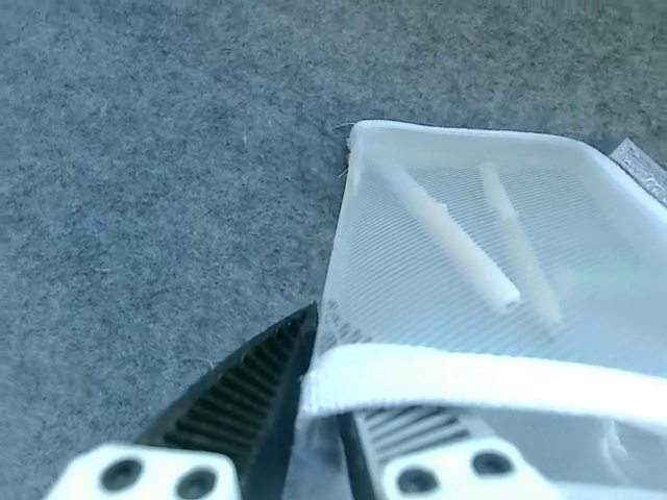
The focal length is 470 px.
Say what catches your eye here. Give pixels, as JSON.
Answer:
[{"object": "white mesh pouch", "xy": [491, 260]}]

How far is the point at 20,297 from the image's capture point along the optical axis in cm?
26.2

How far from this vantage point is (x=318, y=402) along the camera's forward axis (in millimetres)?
98

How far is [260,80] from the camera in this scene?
28.5cm

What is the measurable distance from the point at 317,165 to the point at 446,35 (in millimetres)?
113

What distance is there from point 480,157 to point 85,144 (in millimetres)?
230

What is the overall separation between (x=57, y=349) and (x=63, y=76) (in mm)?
165

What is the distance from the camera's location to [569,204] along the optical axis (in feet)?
0.83

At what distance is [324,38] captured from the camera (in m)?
0.29

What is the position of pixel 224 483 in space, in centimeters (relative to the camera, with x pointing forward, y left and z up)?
(6.9, 1.6, -3.4)

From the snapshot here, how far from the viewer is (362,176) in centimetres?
25.7

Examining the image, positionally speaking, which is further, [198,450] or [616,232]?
[616,232]

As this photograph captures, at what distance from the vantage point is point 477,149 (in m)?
0.26

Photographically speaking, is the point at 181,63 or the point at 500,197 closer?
the point at 500,197

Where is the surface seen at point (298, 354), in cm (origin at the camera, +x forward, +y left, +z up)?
(11.3, 0.8, -2.5)

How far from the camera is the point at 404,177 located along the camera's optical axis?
9.86 inches

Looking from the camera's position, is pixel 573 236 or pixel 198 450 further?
pixel 573 236

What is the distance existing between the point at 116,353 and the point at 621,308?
0.26 meters
